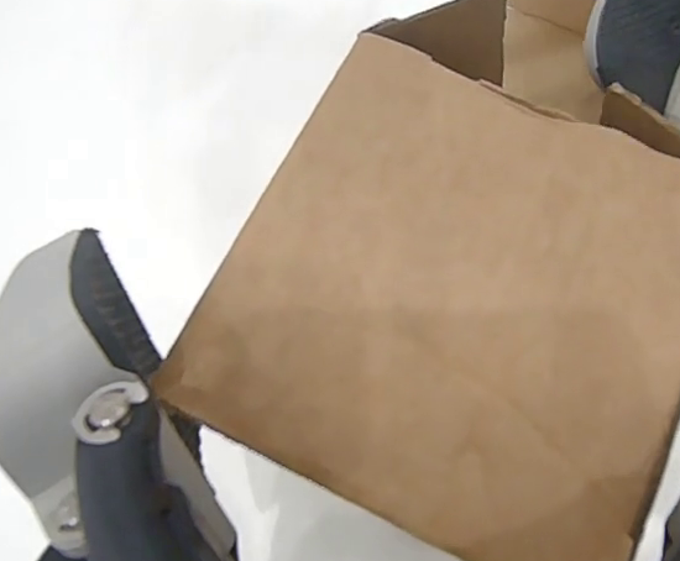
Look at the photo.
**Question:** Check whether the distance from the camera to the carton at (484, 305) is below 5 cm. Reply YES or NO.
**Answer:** NO

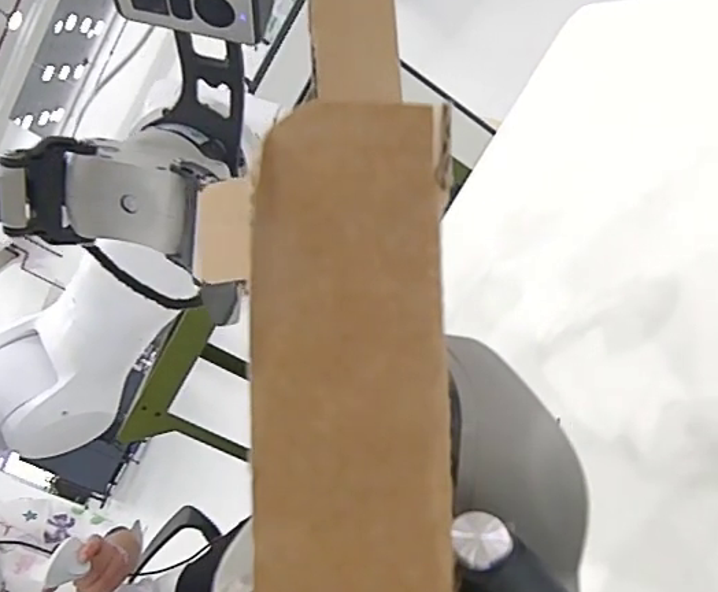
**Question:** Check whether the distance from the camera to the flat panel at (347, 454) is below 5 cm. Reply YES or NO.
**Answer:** NO

